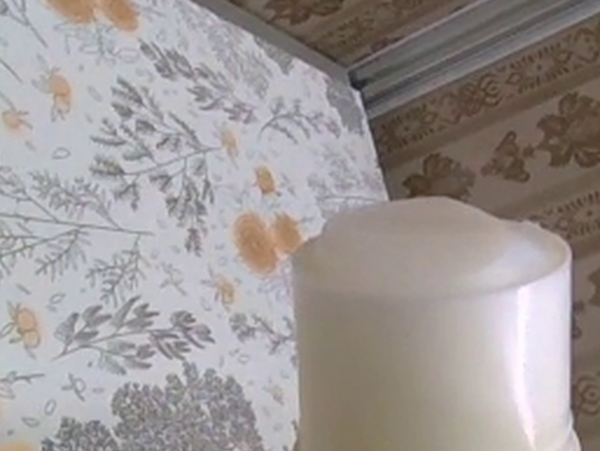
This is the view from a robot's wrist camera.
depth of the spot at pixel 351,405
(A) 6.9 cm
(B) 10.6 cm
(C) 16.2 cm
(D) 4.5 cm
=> (A) 6.9 cm
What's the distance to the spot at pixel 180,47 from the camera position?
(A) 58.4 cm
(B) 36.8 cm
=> (A) 58.4 cm
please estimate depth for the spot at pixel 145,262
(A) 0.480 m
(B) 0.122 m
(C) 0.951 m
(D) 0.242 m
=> (A) 0.480 m
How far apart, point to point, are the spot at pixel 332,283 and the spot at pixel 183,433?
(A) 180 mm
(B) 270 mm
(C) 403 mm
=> (C) 403 mm
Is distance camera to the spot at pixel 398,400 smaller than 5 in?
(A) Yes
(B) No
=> (A) Yes
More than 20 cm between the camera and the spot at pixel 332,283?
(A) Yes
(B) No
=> (B) No
